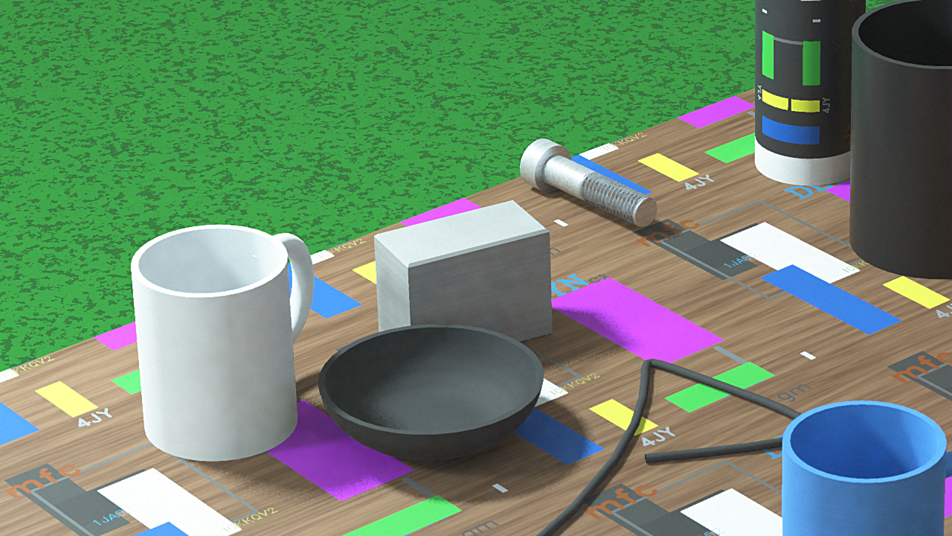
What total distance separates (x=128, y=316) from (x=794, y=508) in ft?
5.55

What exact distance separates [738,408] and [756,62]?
254 mm

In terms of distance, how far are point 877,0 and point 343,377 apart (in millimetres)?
2054

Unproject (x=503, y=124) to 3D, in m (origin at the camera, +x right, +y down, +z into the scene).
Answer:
(0.025, -0.131, 3.476)

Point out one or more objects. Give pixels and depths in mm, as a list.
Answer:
- block [468,273]: 1750 mm
- bolt [583,183]: 1889 mm

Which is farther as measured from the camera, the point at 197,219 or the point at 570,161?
the point at 197,219

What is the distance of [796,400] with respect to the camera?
5.655 ft

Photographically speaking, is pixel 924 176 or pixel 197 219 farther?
pixel 197 219

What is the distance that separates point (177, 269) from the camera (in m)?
1.72

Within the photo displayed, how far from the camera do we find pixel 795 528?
1536mm

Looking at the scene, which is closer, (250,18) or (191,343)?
(191,343)

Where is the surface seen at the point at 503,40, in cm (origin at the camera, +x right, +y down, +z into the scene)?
(2.6, -21.7, 364.2)

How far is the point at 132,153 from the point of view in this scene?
3.45 meters

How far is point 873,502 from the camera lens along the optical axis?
1510 mm

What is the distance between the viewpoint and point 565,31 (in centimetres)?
365.6

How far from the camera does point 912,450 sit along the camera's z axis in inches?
61.45

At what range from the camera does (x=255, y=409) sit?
5.534 feet

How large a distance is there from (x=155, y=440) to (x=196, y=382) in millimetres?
45
